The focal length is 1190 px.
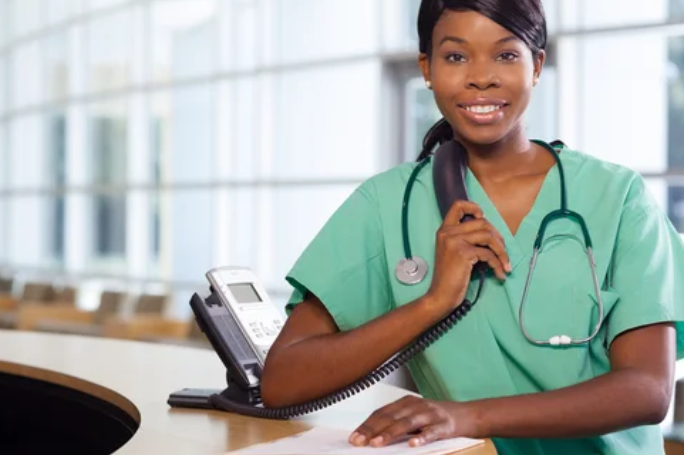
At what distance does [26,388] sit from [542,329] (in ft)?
4.56

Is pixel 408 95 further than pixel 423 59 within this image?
Yes

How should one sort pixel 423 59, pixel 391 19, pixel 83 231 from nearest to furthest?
pixel 423 59 < pixel 391 19 < pixel 83 231

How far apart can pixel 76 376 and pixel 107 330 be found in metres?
5.51

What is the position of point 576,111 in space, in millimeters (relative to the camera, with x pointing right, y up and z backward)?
(1221, 603, -6154)

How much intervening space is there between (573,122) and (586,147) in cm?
14

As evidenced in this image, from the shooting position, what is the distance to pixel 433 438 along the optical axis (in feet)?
5.06

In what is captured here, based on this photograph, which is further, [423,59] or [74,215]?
[74,215]

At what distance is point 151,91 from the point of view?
31.6 feet

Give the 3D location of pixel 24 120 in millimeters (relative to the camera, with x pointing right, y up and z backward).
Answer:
(-3376, 1143, -12658)

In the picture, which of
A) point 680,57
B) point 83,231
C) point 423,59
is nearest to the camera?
point 423,59

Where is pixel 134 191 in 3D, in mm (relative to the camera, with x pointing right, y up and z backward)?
(-1757, 307, -10055)

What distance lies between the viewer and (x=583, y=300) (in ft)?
5.42

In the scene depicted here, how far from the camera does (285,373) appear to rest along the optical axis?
5.87ft

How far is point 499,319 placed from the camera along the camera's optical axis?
167cm

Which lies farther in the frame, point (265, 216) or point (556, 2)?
point (265, 216)

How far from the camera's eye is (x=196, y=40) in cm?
900

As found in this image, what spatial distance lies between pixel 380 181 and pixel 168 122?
7.75 m

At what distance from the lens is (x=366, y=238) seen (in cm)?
179

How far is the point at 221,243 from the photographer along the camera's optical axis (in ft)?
28.4

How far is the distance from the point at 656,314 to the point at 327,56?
244 inches

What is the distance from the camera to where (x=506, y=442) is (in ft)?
5.47

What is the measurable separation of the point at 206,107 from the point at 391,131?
2137mm
